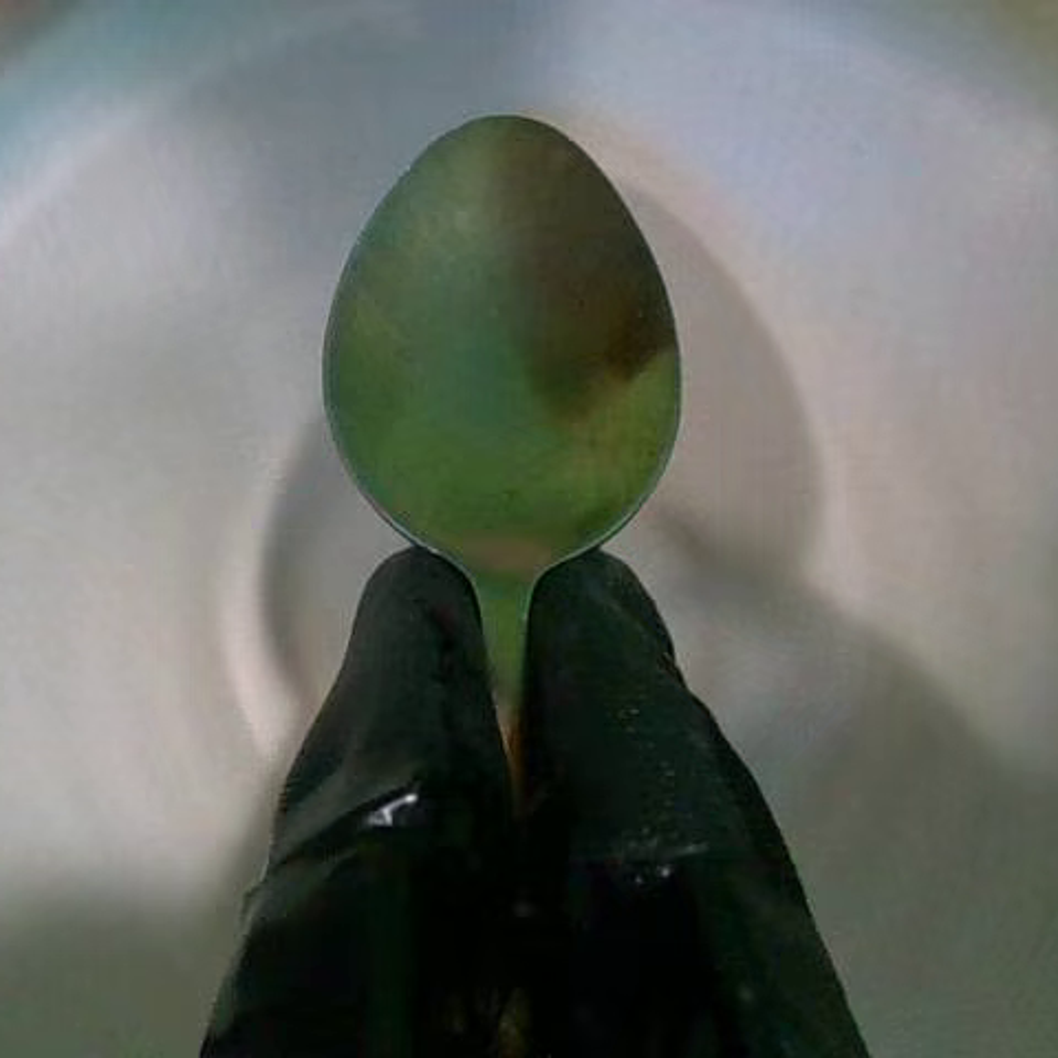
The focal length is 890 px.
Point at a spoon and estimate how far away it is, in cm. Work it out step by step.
Position in the image: (503, 384)
Opposite edges: (377, 508), (676, 342)
Size in the image = √((676 - 377)² + (508 - 342)²) = 342 px
True size ≈ 4.1 cm
Depth = focal length × true size / size in the image = 890 × 4.1 / 342 = 10.7 cm
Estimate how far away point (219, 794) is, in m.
0.126
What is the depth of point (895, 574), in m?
0.113
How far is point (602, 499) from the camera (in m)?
0.099
